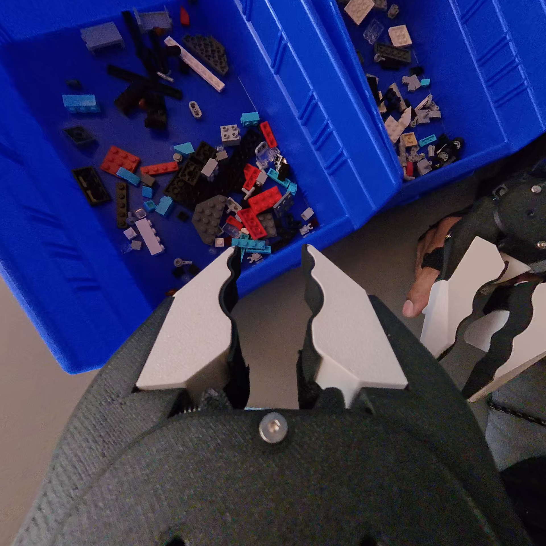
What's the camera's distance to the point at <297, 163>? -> It's roughly 8.7 in from the lens.
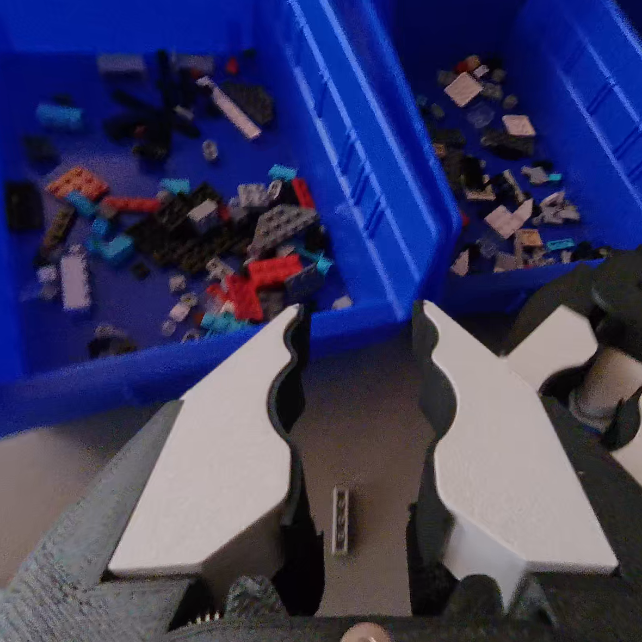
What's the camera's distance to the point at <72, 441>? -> It's roughly 9.1 in from the lens.
